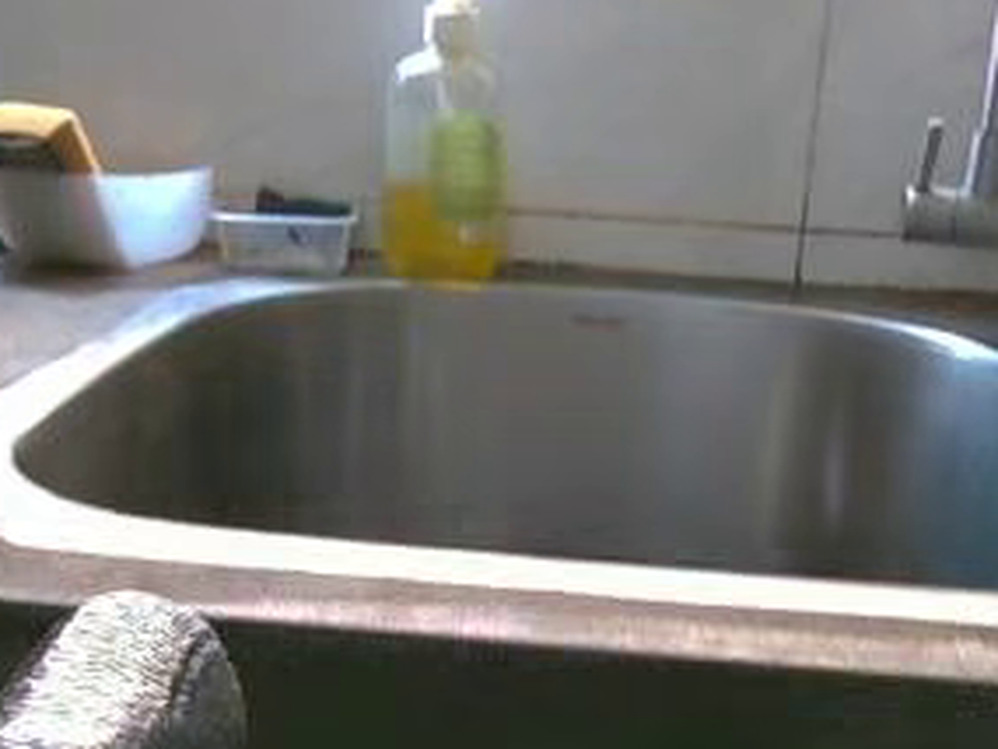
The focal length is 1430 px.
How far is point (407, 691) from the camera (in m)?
0.358
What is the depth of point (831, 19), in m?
0.829
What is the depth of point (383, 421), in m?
0.836
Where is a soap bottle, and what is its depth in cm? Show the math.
Location: (442, 131)
Opposite edges: (390, 110), (495, 110)
Span in the image = 495 - 390 = 105 px
Physical span: about 6.1 cm
Depth = focal length * physical span / span in the image = 1430 * 6.1 / 105 = 83.1 cm
